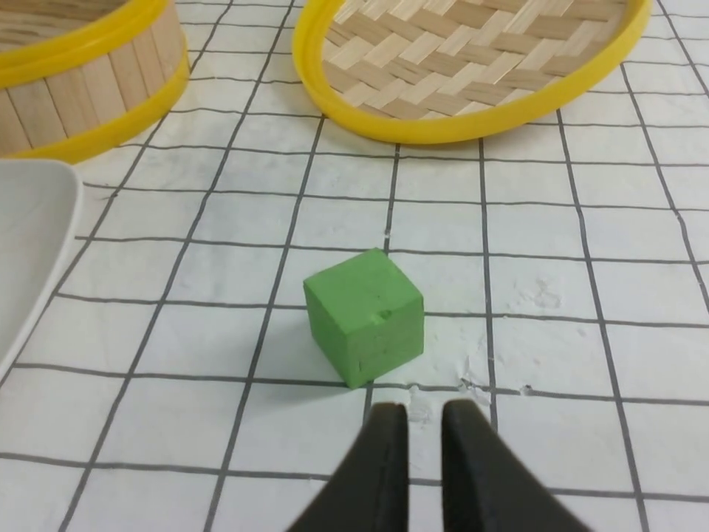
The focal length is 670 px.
**In this picture, how far from the camera is pixel <546, 423>?**
Measured from the camera, pixel <546, 423> is 247 millimetres away.

**Is pixel <454, 28> further back in the scene than pixel <172, 483>? Write 1 for yes and 0 for no.**
1

**Pixel <357, 385> is how far from the camera?**
From the lens, pixel <357, 385> is about 261 millimetres away.

**Which sits further from the lens, pixel <293, 183> or pixel <235, 425>?**
For pixel <235, 425> versus pixel <293, 183>, the deeper object is pixel <293, 183>.

**Checking: how far is pixel <541, 455> from my camera right now?**
The range from the camera to pixel <541, 455> is 237 millimetres.

